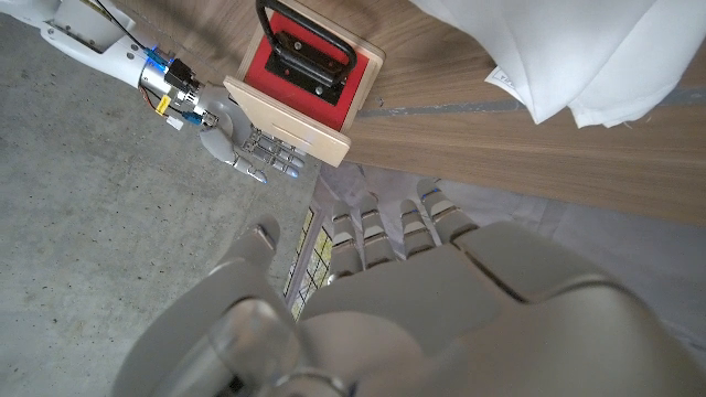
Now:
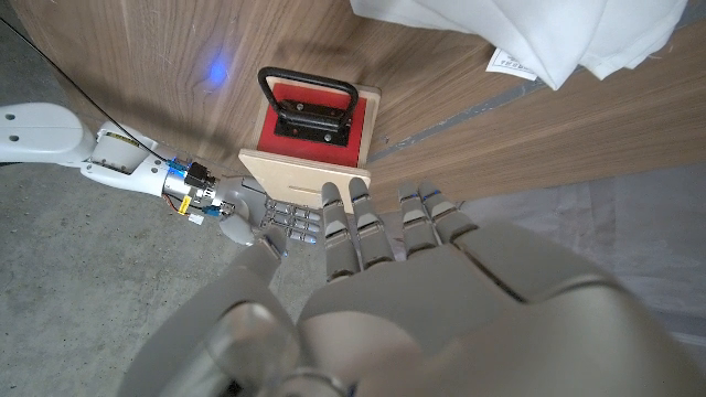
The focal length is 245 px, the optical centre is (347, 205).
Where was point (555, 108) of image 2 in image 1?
[538, 131]
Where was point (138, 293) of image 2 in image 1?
[108, 172]
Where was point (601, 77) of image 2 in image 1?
[580, 126]
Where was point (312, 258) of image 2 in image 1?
[289, 184]
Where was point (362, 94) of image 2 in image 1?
[364, 54]
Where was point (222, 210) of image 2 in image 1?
[204, 120]
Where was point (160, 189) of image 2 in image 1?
[136, 79]
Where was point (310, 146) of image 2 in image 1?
[299, 94]
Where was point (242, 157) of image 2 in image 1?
[226, 84]
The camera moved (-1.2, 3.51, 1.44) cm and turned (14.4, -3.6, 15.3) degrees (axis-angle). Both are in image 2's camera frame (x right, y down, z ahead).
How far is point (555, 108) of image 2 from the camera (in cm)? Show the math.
Match in image 1: (538, 131)
Lens distortion: small, but non-square pixels can throw off triangulation
Estimated depth ≈ 27.8 cm
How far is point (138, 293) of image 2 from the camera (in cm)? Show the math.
Match in image 1: (108, 172)
Lens distortion: small
With the camera's turn undone = (108, 172) rotated by (-14.4, 3.6, -15.3) degrees = (138, 294)
Disparity in y = 294 − 293 = 1 px, too small to triangulate
Estimated depth ≈ 67.3 cm
